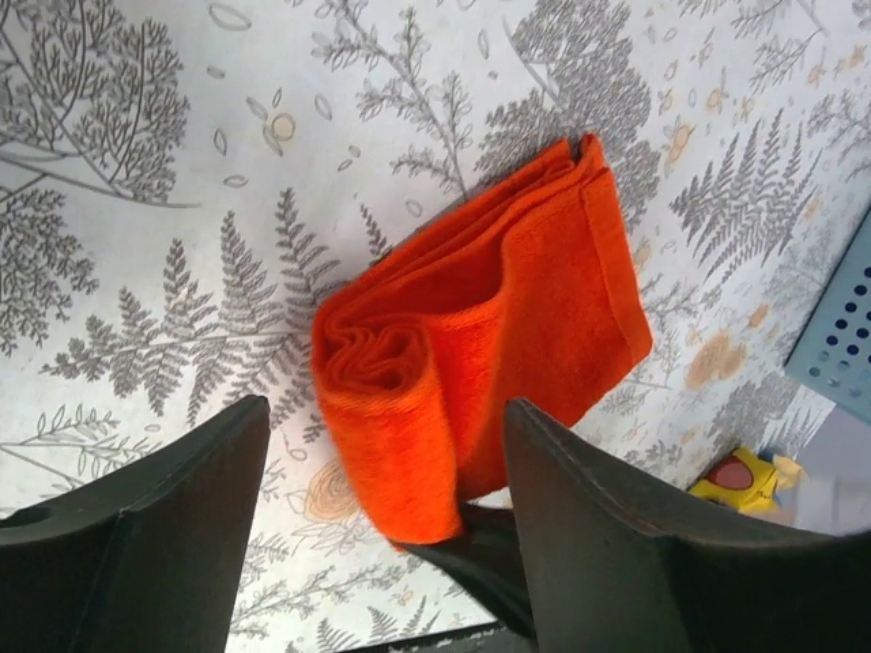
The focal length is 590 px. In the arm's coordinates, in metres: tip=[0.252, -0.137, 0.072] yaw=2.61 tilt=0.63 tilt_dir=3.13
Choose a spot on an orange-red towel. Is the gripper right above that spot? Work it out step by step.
Orange-red towel: pixel (494, 316)
Where the gripper would land: (277, 294)
Gap right in the image ~ 0.074 m
Gap up in the image ~ -0.018 m
Image right, in the arm's axes = (cos(yaw), sin(yaw)) = (cos(2.61), sin(2.61)) = (-0.862, 0.507)
Image up, in the arm's axes = (-sin(yaw), cos(yaw)) = (-0.507, -0.862)
Move = gap right * image right + gap up * image up = 0.074 * (-0.862, 0.507) + (-0.018) * (-0.507, -0.862) = (-0.055, 0.053) m
Target = tip + move = (0.252, -0.137) + (-0.055, 0.053) = (0.197, -0.084) m
Distance to move = sqrt((-0.055)**2 + 0.053**2) = 0.076 m
Lined up (within 0.02 m)? 0.076 >= 0.02, so no
